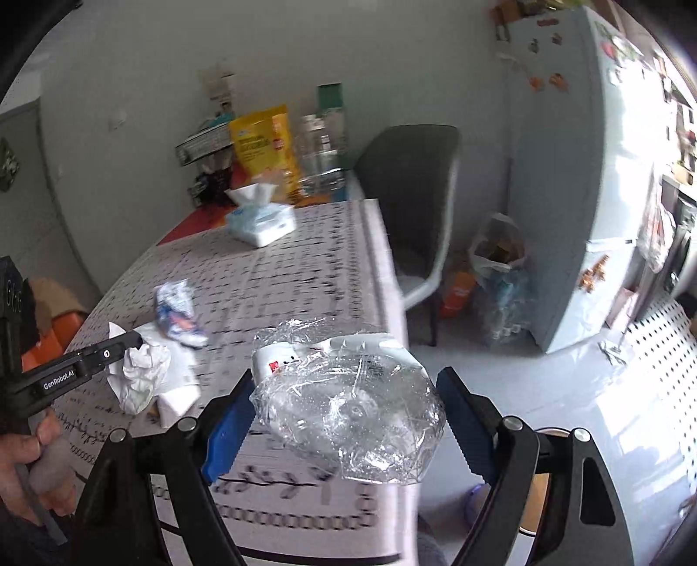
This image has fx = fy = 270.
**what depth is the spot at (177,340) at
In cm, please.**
25.4cm

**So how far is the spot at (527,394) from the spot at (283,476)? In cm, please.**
105.5cm

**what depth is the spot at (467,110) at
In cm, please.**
82.1cm

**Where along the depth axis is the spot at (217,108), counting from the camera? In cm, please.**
74.6cm

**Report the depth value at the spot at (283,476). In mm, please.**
166mm

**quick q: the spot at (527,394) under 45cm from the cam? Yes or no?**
No

